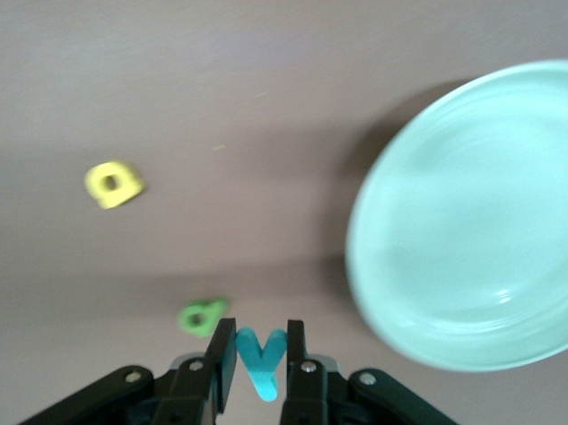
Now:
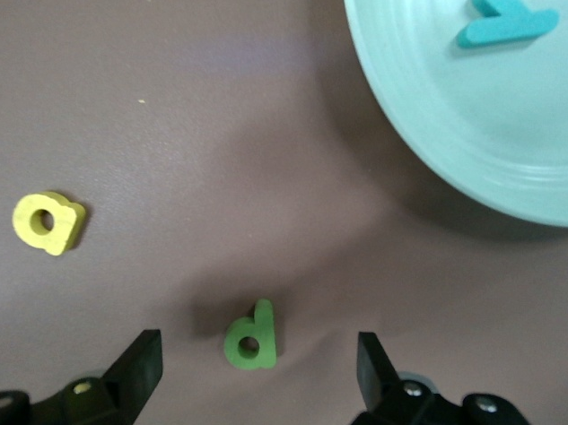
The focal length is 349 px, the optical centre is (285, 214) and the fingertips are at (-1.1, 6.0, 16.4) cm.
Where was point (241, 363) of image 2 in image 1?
[184, 328]
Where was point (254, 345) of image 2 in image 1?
[200, 319]
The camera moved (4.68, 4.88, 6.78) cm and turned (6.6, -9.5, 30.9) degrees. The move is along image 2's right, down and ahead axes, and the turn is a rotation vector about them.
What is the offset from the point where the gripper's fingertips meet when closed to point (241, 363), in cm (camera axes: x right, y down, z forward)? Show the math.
Same point in image 1: (184, 328)
Lens distortion: small
Corrected for the turn = (184, 328) rotated by (-6.6, 9.5, -30.9) degrees = (323, 392)
Parallax in x = 323 − 241 = 82 px
Pixels from centre = 323 − 285 = 38 px
Depth = (focal length × move right − pixels from centre × move ahead) ÷ parallax = (349 × 4.68 − 38 × 6.78) ÷ 82 = (1633.32 − 257.64) ÷ 82 = 1375.68 ÷ 82 = 16.8 cm
Right of the camera = (x − centre x) × depth ÷ focal length = (241 − 285) × 16.8 ÷ 349 = -2.1 cm
Down from the camera = (y − centre y) × depth ÷ focal length = (363 − 214) × 16.8 ÷ 349 = 7.2 cm
From the fingertips = (right, down, depth) − fingertips = (-2.1, 7.2, 16.8) − (-1.1, 6.0, 16.4) = (-1.0, 1.2, 0.4) cm
Between the fingers? maybe
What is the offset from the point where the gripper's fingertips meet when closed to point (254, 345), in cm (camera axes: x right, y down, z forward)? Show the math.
Same point in image 1: (200, 319)
Lens distortion: small
Corrected for the turn = (200, 319) rotated by (-6.6, 9.5, -30.9) degrees = (333, 376)
Parallax in x = 333 − 254 = 79 px
Pixels from centre = 333 − 285 = 48 px
Depth = (focal length × move right − pixels from centre × move ahead) ÷ parallax = (349 × 4.68 − 48 × 6.78) ÷ 79 = (1633.32 − 325.44) ÷ 79 = 1307.88 ÷ 79 = 16.6 cm
Right of the camera = (x − centre x) × depth ÷ focal length = (254 − 285) × 16.6 ÷ 349 = -1.5 cm
Down from the camera = (y − centre y) × depth ÷ focal length = (345 − 214) × 16.6 ÷ 349 = 6.2 cm
From the fingertips = (right, down, depth) − fingertips = (-1.5, 6.2, 16.6) − (-1.1, 6.0, 16.4) = (-0.4, 0.2, 0.2) cm
Between the fingers? yes
